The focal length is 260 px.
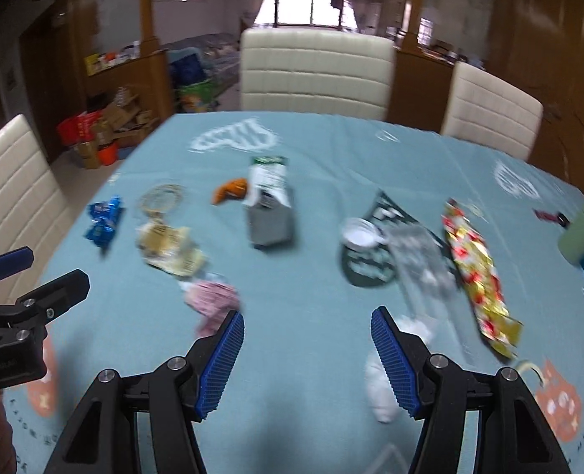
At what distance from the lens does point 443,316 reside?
0.691 ft

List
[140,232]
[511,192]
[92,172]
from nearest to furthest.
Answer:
[140,232]
[511,192]
[92,172]

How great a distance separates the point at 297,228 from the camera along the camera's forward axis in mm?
286

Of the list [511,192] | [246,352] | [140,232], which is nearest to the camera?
[246,352]

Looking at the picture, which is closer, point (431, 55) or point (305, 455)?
point (305, 455)

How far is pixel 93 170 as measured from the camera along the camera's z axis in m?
1.85

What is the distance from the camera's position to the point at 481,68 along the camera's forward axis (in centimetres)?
128.0

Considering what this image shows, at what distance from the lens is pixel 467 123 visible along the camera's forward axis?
1.927ft

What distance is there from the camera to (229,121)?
1.612 ft

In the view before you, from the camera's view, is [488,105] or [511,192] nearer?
[511,192]

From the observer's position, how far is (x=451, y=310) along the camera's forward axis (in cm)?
21.4

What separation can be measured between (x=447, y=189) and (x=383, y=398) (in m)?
0.33

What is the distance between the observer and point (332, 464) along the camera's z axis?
12.9 cm

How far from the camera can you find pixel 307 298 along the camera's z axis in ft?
0.75

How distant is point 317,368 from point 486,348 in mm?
171

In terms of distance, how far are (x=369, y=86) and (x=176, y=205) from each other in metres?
0.55

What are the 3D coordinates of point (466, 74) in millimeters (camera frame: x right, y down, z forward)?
(487, -475, 496)

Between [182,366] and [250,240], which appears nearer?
[182,366]

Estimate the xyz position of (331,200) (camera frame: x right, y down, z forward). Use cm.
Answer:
(4.9, -4.6, 32.0)

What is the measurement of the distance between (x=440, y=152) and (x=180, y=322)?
526 mm

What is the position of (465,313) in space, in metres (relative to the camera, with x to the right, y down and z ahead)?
(0.177, 0.077, 0.210)

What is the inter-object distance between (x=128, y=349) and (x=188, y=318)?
0.228 ft

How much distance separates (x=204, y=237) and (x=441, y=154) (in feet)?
1.50
